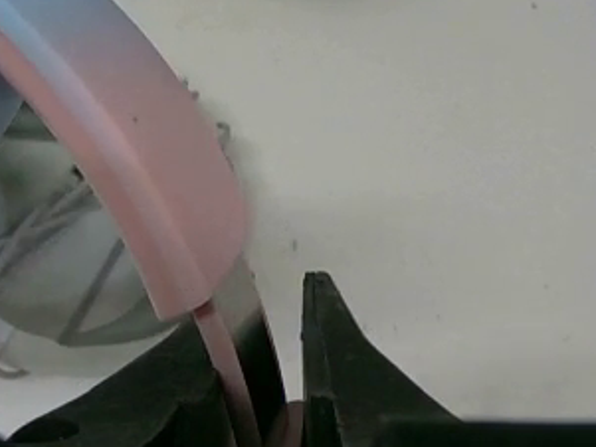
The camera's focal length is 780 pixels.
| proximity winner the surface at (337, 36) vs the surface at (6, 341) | surface at (6, 341) |
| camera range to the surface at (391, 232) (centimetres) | 49.8 |
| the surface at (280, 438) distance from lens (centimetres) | 11.2 |
